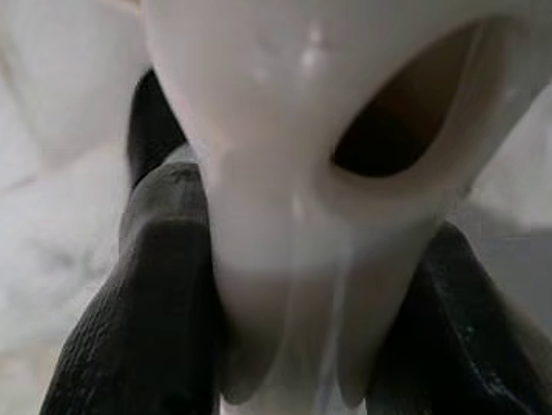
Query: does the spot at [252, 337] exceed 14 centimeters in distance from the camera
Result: No.
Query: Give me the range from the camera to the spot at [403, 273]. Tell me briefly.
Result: Depth: 6.4 centimeters.
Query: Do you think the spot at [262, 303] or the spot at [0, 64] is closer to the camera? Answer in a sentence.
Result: The nearer one is the spot at [262, 303].
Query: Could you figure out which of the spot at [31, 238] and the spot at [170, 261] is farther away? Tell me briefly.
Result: The spot at [31, 238].
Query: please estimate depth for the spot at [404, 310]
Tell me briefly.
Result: About 7.0 centimeters from the camera.
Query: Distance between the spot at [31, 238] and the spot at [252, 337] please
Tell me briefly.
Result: approx 57.6 centimeters
